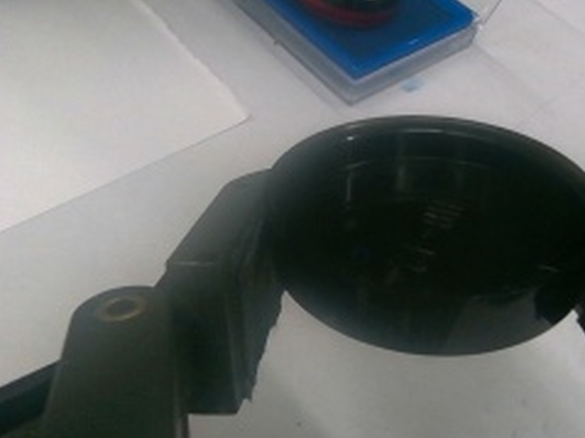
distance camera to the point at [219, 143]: 20.6 centimeters
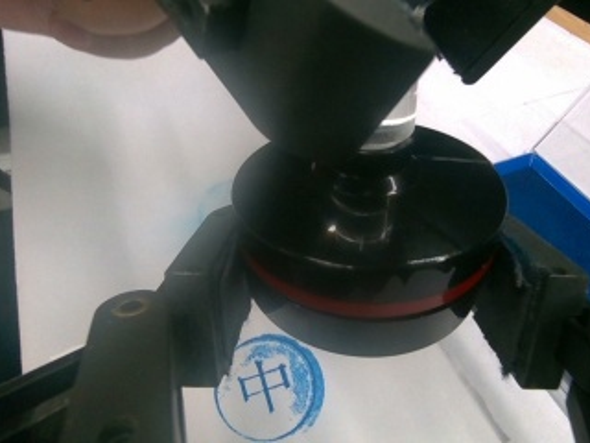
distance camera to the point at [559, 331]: 6.8 centimeters
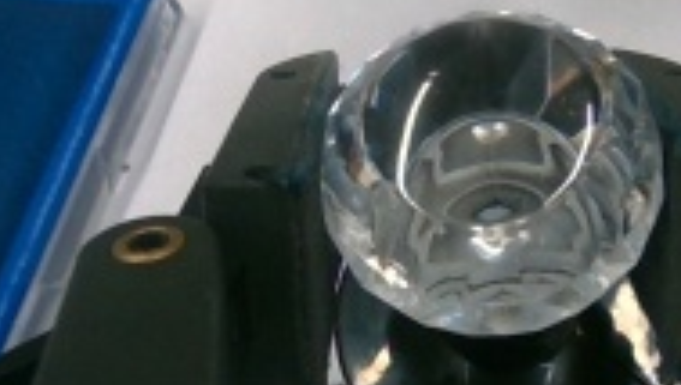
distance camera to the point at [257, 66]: 21.2 centimeters
